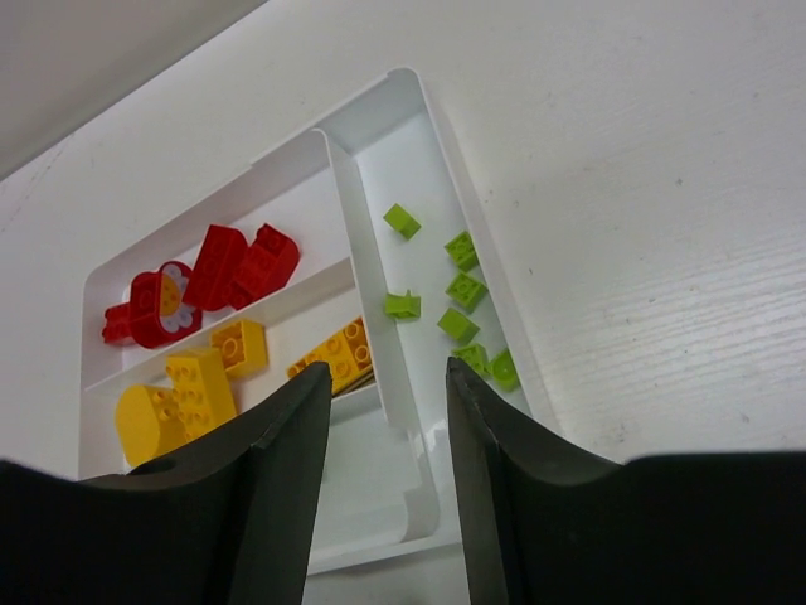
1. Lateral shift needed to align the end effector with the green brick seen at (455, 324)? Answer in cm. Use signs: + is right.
3.3
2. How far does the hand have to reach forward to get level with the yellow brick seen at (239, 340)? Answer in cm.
11.8
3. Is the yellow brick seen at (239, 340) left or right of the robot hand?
left
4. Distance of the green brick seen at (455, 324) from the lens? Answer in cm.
27.2
